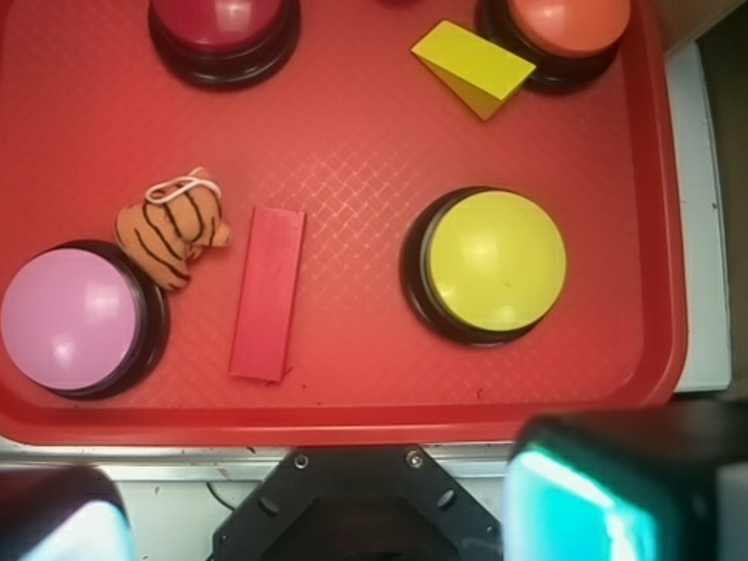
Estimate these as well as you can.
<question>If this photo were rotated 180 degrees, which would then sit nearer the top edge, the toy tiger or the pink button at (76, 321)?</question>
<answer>the pink button</answer>
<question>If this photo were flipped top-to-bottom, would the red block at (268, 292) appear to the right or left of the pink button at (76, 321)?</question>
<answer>right</answer>
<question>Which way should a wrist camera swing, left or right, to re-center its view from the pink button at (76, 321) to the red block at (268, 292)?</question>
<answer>right</answer>
